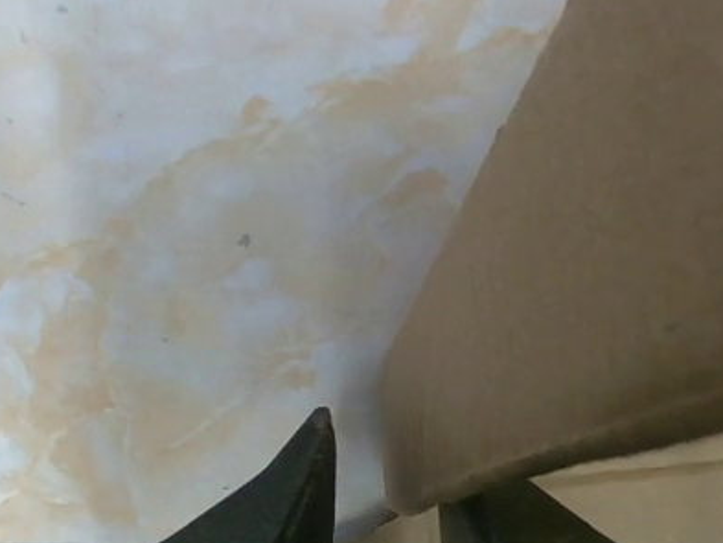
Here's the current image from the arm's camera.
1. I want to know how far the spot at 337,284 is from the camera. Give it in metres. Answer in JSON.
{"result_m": 0.162}
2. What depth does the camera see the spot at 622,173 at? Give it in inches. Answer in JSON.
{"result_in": 2.6}
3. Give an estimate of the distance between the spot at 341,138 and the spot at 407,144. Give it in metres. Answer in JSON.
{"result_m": 0.014}
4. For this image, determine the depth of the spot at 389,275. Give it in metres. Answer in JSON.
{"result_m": 0.163}
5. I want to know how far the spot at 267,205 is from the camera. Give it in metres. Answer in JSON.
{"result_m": 0.161}
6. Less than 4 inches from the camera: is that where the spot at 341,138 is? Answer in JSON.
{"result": false}
